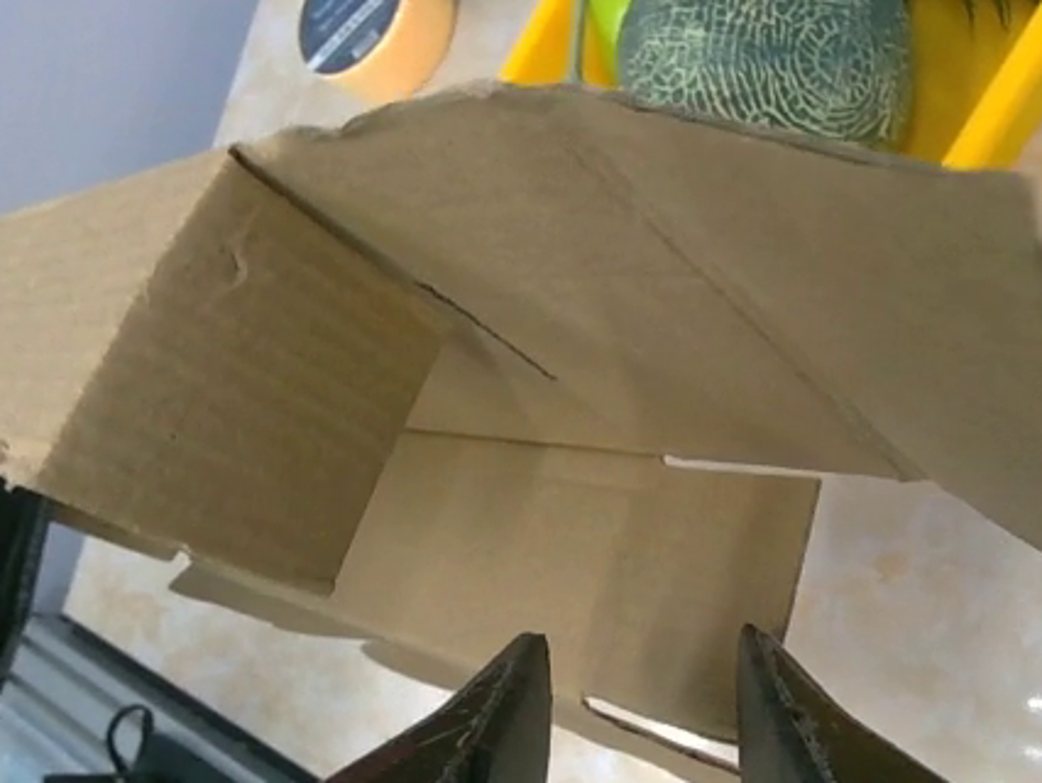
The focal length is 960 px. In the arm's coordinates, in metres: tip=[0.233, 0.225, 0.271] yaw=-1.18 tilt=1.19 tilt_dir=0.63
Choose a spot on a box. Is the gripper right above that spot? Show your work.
Box: pixel (262, 356)
Where the gripper would land: (993, 721)
Gap right in the image ≈ -0.025 m
Gap up in the image ≈ 0.034 m
Image right, in the arm's axes = (cos(yaw), sin(yaw)) = (cos(-1.18), sin(-1.18)) = (0.381, -0.925)
Image up, in the arm's axes = (-sin(yaw), cos(yaw)) = (0.925, 0.381)
Move = gap right * image right + gap up * image up = -0.025 * (0.381, -0.925) + 0.034 * (0.925, 0.381) = (0.022, 0.036) m
Target = tip + move = (0.233, 0.225) + (0.022, 0.036) = (0.255, 0.261) m
Length of the move = sqrt(0.022^2 + 0.036^2) = 0.042 m
Lined up (within 0.02 m)? 0.042 >= 0.02, so no
